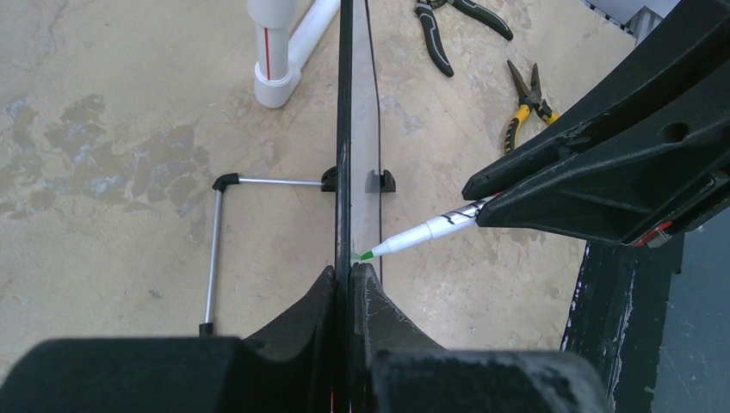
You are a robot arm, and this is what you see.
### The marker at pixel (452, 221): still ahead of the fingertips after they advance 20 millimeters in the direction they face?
yep

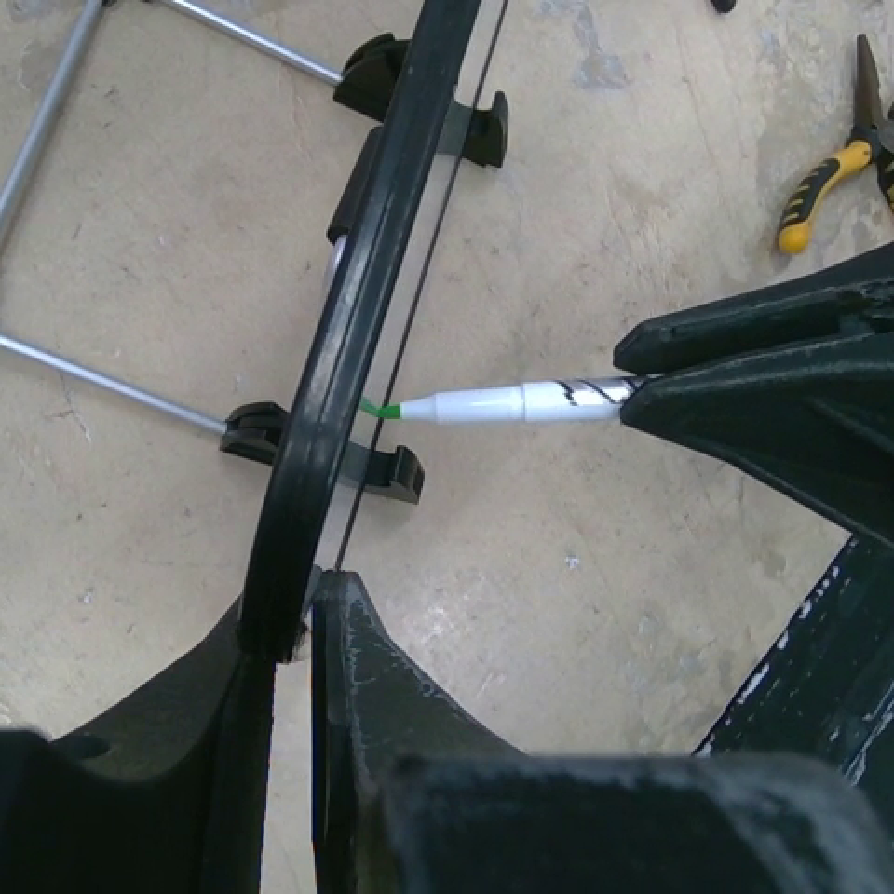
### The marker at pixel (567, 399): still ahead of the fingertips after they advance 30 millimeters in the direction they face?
yep

